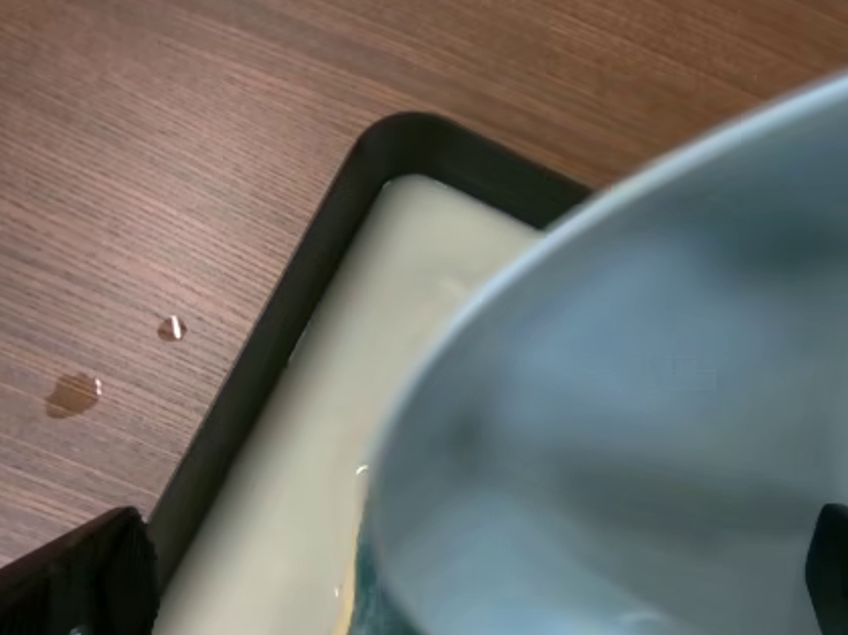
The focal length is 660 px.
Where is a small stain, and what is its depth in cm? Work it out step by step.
Pixel: (79, 389)
Endpoints: (45, 399), (101, 391)
Span in the image = sqrt((101 - 45)^2 + (399 - 391)^2) = 57 px
True span ≈ 2.0 cm
Depth = focal length * true span / span in the image = 660 * 2.0 / 57 = 23.2 cm
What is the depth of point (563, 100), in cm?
29.5
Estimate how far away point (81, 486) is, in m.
0.238
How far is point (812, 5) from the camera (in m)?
0.322
